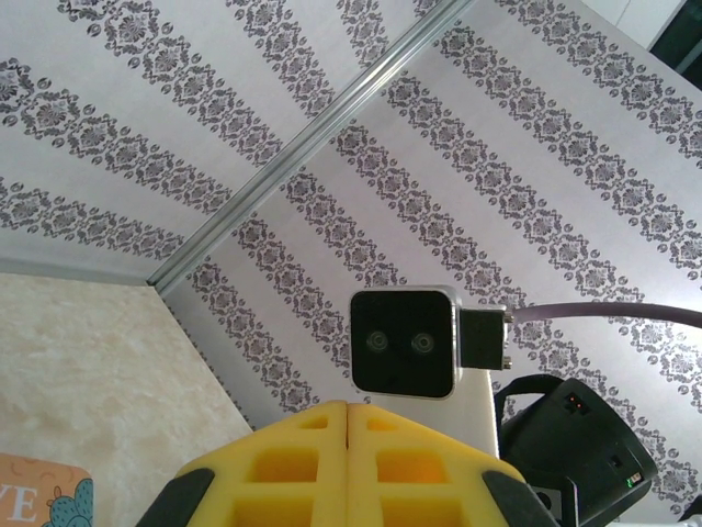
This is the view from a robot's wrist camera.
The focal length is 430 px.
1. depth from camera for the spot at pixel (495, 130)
around 0.78 meters
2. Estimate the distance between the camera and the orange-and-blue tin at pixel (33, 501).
around 0.31 meters
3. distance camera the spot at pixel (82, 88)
around 0.49 meters
